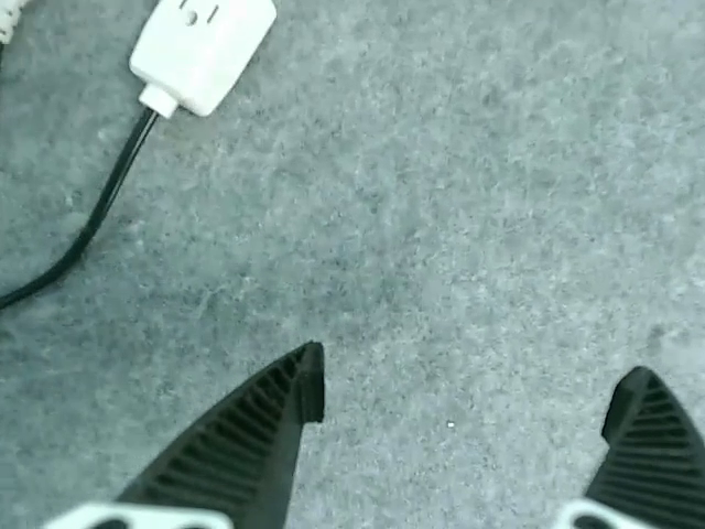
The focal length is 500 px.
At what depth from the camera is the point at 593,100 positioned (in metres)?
0.18

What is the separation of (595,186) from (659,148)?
0.03 metres

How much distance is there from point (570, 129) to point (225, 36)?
4.94 inches

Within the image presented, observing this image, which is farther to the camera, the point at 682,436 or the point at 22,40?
the point at 22,40

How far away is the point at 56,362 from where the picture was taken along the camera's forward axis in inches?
7.19

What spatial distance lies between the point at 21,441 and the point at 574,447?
0.671ft

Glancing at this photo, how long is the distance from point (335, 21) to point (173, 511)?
0.17 meters

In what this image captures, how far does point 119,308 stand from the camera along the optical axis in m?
0.18

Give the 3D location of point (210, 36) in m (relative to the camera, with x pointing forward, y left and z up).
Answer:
(0.164, 0.051, 0.075)

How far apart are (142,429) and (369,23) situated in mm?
171

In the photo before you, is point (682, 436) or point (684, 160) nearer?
point (682, 436)

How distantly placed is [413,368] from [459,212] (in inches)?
2.35

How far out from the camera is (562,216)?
181mm

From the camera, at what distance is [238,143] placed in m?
0.18

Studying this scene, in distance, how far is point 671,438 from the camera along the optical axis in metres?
0.09

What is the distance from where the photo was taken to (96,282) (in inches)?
7.16

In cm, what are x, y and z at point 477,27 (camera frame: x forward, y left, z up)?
(18.4, -4.2, 8.8)

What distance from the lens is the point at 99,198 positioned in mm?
179

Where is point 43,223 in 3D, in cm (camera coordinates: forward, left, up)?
(18.2, 11.7, 1.5)

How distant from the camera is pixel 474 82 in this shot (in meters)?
0.18
